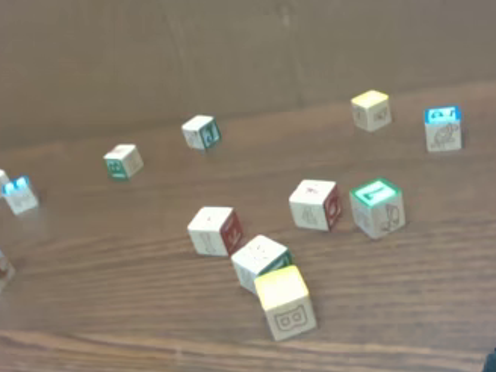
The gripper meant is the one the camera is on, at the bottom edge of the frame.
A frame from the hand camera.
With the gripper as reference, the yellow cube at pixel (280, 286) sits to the right.
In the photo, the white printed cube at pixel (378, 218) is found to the right of the gripper.
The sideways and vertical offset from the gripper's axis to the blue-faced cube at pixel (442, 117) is 6.7 inches to the right and 2.1 inches down.
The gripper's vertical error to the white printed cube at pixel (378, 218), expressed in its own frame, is 4.0 inches down.
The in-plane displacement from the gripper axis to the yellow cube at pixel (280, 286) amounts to 0.8 inches to the right and 4.6 inches down.
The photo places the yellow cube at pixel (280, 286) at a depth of 12.3 inches.
